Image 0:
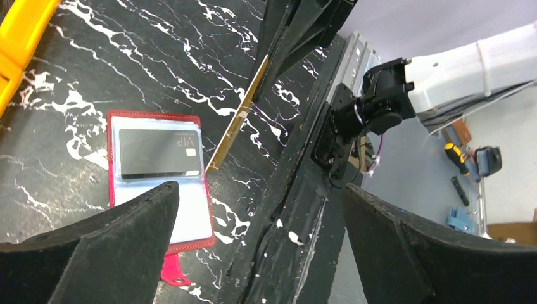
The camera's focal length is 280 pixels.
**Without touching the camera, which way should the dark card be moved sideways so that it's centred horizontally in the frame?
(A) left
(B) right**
(B)

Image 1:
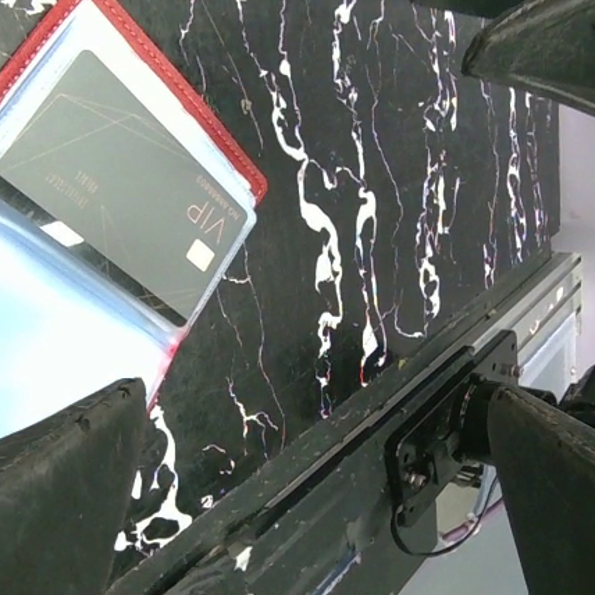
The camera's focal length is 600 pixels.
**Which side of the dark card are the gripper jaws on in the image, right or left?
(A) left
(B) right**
(B)

